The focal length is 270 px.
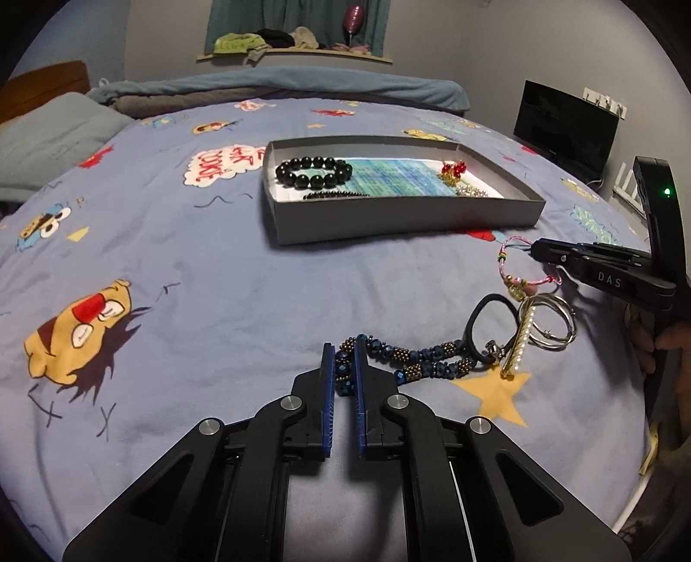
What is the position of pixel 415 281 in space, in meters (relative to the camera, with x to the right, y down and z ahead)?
(0.046, -0.003, 0.173)

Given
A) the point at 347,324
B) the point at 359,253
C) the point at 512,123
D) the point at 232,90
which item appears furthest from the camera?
the point at 512,123

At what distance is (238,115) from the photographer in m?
0.578

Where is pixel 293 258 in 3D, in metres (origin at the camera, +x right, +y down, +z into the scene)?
(-0.036, -0.019, 0.182)

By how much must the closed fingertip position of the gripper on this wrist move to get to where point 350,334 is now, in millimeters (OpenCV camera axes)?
(3, -9, 7)

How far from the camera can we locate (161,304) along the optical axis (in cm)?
13.6

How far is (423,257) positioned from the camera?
191 mm

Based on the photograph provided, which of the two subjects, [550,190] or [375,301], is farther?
[550,190]

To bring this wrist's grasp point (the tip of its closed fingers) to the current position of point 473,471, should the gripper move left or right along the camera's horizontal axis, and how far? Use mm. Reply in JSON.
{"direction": "right", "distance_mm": 34}

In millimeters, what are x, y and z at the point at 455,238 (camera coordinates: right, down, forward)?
(95, -40, 213)

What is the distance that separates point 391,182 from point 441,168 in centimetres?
11.8

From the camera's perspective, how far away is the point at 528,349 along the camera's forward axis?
13.4 centimetres

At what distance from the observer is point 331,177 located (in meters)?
0.262

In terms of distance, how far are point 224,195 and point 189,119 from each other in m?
0.602

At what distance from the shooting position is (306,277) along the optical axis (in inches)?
6.64

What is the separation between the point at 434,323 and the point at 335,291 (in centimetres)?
6.2

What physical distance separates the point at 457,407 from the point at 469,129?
3.136 feet

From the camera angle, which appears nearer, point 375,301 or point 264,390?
point 264,390

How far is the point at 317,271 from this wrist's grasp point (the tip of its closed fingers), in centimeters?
6.4

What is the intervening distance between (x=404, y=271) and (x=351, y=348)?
76 millimetres

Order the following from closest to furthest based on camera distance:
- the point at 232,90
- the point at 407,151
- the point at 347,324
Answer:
the point at 347,324 → the point at 407,151 → the point at 232,90

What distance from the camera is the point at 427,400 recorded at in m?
0.112

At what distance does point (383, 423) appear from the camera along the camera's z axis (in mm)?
73

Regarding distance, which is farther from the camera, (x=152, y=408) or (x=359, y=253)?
(x=359, y=253)

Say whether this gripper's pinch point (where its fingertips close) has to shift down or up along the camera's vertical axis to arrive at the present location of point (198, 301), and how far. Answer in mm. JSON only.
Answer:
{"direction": "up", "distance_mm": 26}

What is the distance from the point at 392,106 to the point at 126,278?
1.154m

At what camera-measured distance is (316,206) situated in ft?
0.577
